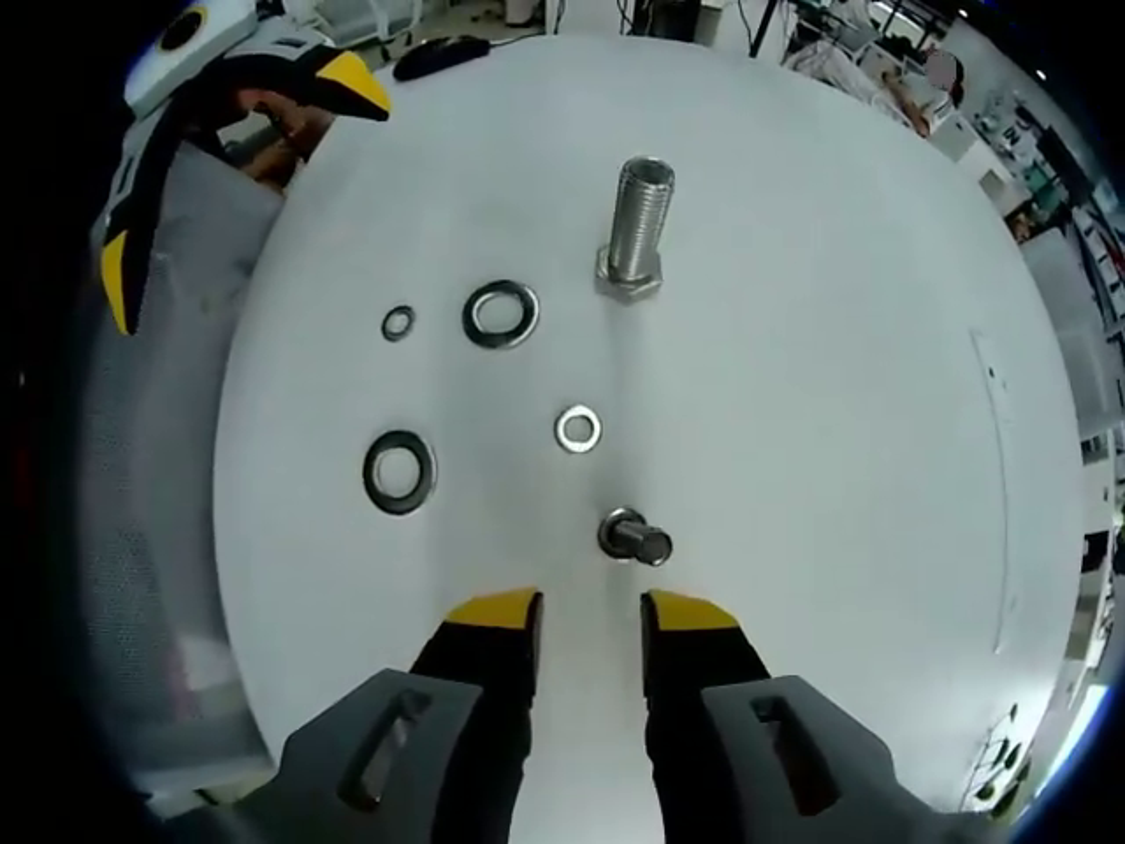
(1) Given a 2 inches finger opening, is the small washer at (580,412) too wide? (Y/N)
Solution: N
(2) In camera terms, the target is the large bolt at (630,259): what left/right, up/down and forward/back move should the small washer at (580,412) make to get there? Use inches.
Solution: 0.8 inches to the right / 2.4 inches up / 0.5 inches back
